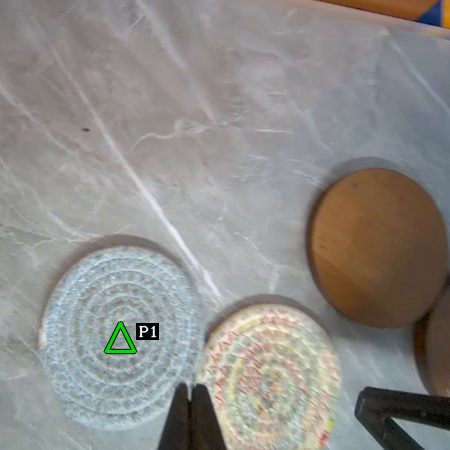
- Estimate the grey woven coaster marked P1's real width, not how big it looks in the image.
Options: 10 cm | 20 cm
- 10 cm
